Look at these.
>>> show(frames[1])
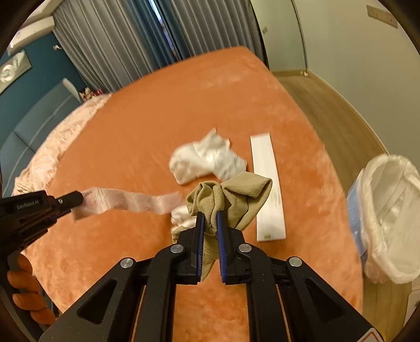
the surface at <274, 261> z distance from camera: 73 millimetres
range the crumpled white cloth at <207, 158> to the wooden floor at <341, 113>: 1324 millimetres
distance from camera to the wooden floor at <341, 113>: 934 millimetres
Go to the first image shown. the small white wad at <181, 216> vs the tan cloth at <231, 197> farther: the small white wad
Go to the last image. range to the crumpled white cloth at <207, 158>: 320 millimetres
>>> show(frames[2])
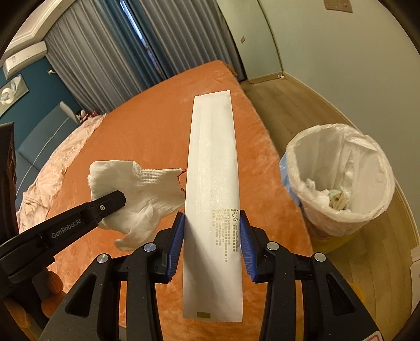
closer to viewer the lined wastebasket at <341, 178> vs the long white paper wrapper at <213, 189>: the long white paper wrapper
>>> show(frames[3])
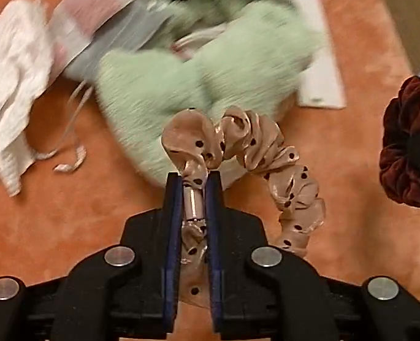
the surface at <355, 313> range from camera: 76 millimetres
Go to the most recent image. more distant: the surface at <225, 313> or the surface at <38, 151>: the surface at <38, 151>
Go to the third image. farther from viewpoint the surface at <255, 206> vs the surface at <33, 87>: the surface at <255, 206>
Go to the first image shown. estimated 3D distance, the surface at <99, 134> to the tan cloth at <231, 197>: 900 millimetres
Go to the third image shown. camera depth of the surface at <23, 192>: 237 millimetres
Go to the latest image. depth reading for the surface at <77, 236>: 238 millimetres
